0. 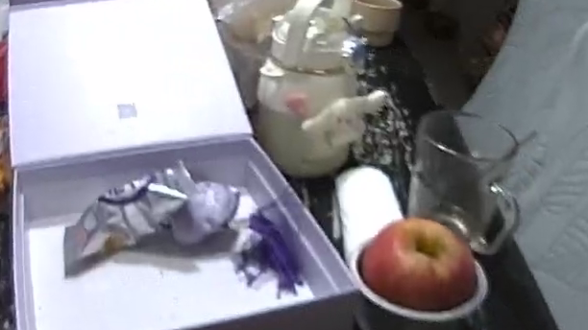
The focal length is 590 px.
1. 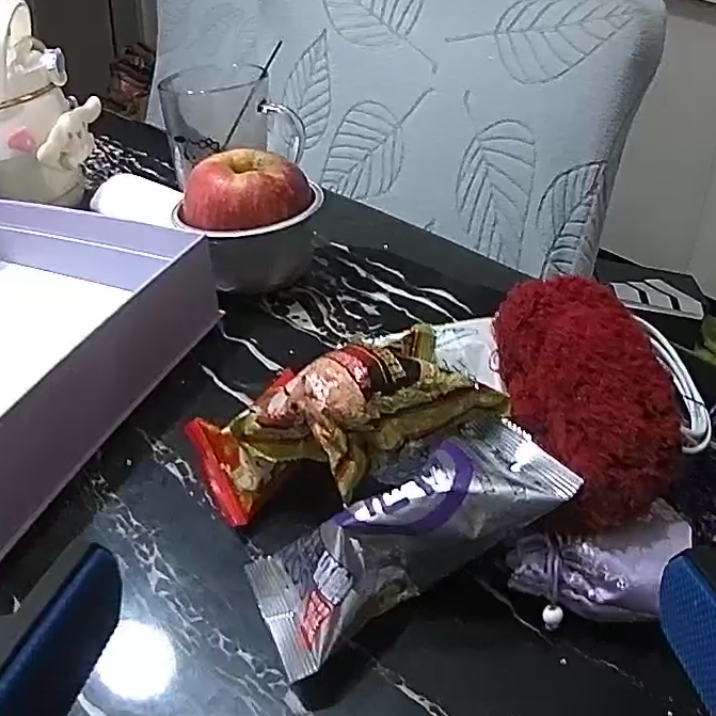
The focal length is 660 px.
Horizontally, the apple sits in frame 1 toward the left.
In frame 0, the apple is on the right.
